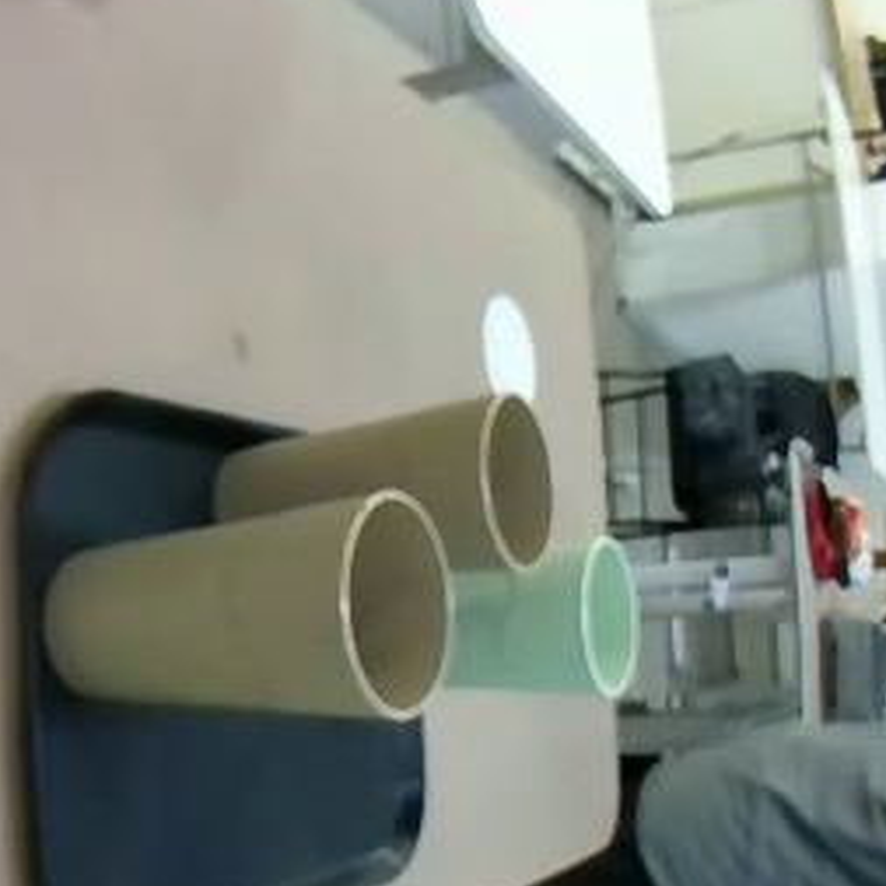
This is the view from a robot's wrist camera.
Prompt: In this image, is the tan cup at (306, 611) narrower than 200 millimetres?
Response: yes

Prompt: If you measured straight from the pale mint green tumbler at (555, 621) to the tray at (190, 828) with a ruler, what would you get?
Response: I get 212 millimetres.

Prompt: For this photo, is the tray at (190, 828) or the tan cup at (306, 611) closer to the camera?
Response: The tan cup, it seems.

Prompt: Camera-to-pale mint green tumbler at (555, 621) range?
Response: Roughly 651 millimetres.

Prompt: Roughly how long would you say the tan cup at (306, 611) is?
Response: Around 170 millimetres, longest side.

